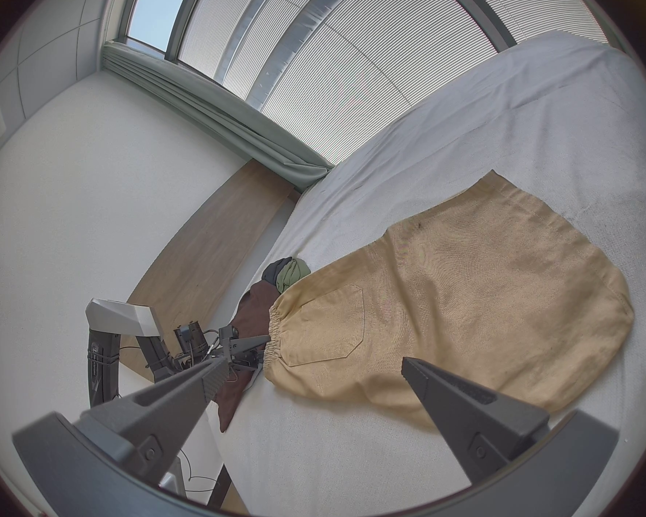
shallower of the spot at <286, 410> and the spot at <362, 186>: the spot at <286, 410>
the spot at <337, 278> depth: 32.2cm
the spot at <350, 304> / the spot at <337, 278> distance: 5.6cm
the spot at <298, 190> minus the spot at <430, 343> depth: 125.2cm
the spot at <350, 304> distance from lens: 28.2cm
